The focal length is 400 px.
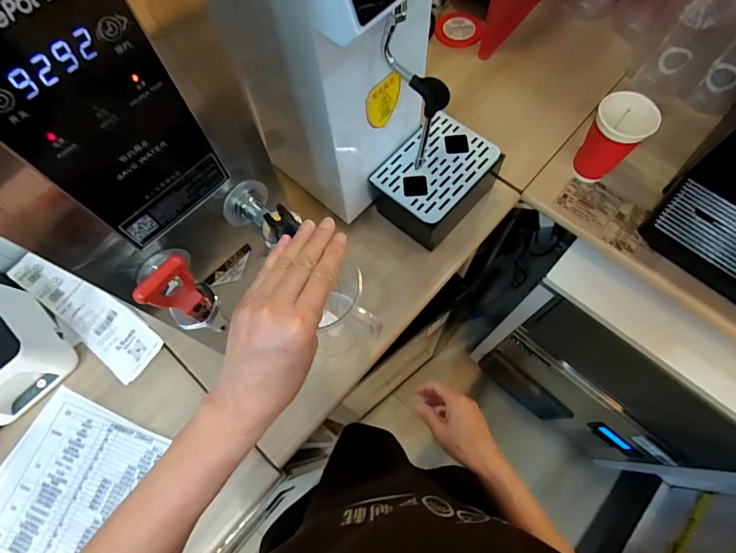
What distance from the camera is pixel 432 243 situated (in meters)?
0.68

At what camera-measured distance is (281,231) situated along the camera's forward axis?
33.7cm

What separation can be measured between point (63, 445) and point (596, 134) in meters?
0.97

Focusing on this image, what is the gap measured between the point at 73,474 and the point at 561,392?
3.483 ft

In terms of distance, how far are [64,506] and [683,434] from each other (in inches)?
42.36

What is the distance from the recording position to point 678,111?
2.404 ft

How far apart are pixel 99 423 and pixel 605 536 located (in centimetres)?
133.5

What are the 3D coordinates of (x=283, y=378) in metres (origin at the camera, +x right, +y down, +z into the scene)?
(-0.061, 0.074, 0.287)

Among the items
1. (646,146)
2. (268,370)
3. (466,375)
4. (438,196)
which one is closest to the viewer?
(268,370)

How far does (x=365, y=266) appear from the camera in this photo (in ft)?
2.23

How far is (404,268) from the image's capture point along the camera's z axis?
0.68m

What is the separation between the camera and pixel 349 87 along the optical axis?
1.488ft

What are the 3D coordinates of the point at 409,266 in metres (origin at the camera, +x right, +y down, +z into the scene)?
(0.070, -0.017, 0.676)

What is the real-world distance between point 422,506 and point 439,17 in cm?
95.2

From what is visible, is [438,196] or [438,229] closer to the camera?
[438,196]

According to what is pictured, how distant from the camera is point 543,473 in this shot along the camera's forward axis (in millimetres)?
1290

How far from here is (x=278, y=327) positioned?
0.900 feet

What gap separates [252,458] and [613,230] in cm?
68.2

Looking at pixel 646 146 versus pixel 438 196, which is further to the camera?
pixel 646 146

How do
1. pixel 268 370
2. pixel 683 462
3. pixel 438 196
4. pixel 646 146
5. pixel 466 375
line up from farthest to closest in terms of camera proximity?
pixel 466 375 > pixel 683 462 > pixel 646 146 > pixel 438 196 > pixel 268 370

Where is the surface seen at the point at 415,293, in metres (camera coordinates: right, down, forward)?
(0.077, 0.028, 0.646)

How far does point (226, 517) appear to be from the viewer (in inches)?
21.77
